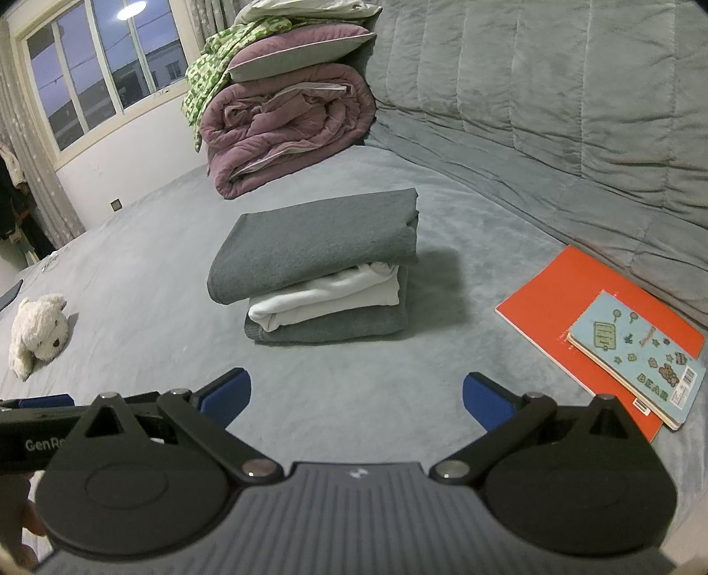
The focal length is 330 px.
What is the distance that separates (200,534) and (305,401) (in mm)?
281

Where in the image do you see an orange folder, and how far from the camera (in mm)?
[560,295], 306 mm

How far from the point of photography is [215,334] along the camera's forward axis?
0.41 metres

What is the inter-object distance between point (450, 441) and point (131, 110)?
2671 mm

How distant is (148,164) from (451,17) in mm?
2289

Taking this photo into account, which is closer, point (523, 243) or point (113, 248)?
point (523, 243)

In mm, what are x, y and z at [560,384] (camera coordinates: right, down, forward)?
(176, 79, 243)

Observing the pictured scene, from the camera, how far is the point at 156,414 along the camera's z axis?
0.237 feet

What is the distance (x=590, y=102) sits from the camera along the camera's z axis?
272 mm

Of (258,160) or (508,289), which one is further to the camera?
(258,160)

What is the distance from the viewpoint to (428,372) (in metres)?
0.30

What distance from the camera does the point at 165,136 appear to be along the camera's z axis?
1.85 m

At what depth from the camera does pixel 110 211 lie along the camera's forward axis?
1935mm

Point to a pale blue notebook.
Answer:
(637,349)

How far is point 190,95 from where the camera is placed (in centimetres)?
88.9

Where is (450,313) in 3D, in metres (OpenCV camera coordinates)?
(0.096, 0.021, 0.341)

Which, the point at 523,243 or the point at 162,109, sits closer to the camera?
the point at 523,243

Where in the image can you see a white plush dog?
[37,333]

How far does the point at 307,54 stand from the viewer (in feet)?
2.17

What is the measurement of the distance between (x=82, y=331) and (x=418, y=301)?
667mm
